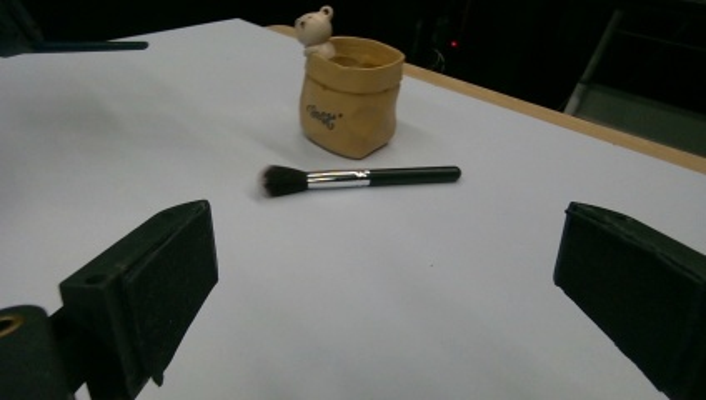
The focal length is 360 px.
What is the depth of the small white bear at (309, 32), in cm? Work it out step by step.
Actual size ≈ 2.4 cm
Endpoints: (297, 33), (330, 31)
Size in pixels = sqrt((330 - 297)^2 + (33 - 31)^2) = 33 px
Distance from the camera = focal length * actual size / size in pixels = 360 * 2.4 / 33 = 26.2 cm
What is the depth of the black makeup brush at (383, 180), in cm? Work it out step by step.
Actual size ≈ 14.5 cm
Endpoints: (262, 180), (455, 180)
Size in pixels = 455 - 262 = 193 px
Distance from the camera = focal length * actual size / size in pixels = 360 * 14.5 / 193 = 27.0 cm
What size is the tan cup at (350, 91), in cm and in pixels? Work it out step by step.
Actual size ≈ 10.0 cm
Endpoints: (342, 153), (357, 39)
Size in pixels = sqrt((357 - 342)^2 + (153 - 39)^2) = 115 px
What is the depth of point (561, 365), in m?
0.171
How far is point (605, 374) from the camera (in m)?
0.169
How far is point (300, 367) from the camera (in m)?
0.164
